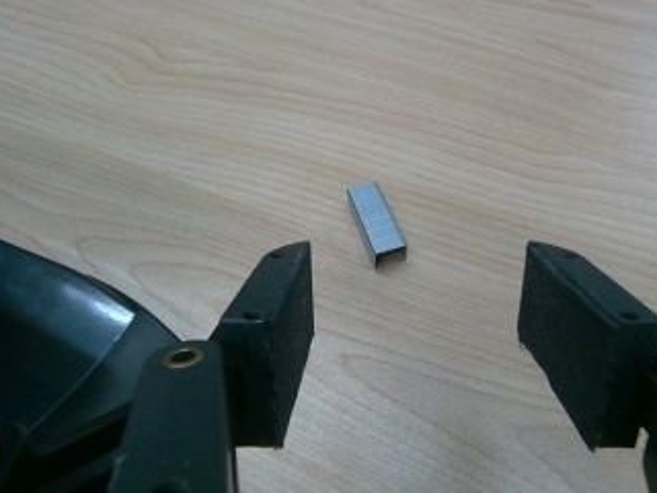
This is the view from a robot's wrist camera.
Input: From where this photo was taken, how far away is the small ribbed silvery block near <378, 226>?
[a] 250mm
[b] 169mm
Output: b
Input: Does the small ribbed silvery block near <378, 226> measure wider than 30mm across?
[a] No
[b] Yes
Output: a
